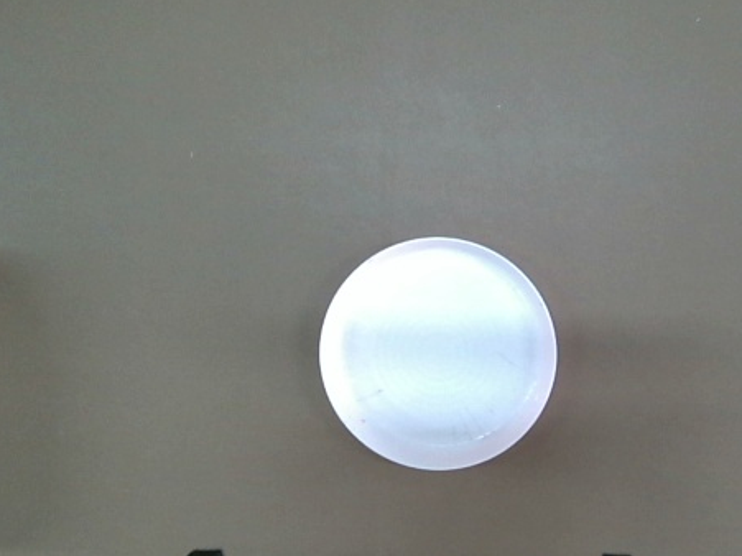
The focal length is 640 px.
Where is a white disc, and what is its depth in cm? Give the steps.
Pixel: (436, 347)
Opposite edges: (355, 271), (520, 436)
Apparent span = sqrt((520 - 355)^2 + (436 - 271)^2) = 233 px
Physical span ≈ 18.5 cm
Distance = focal length * physical span / apparent span = 640 * 18.5 / 233 = 50.8 cm
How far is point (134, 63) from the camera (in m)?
0.484
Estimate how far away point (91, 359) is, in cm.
52.2
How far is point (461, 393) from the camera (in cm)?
51.6
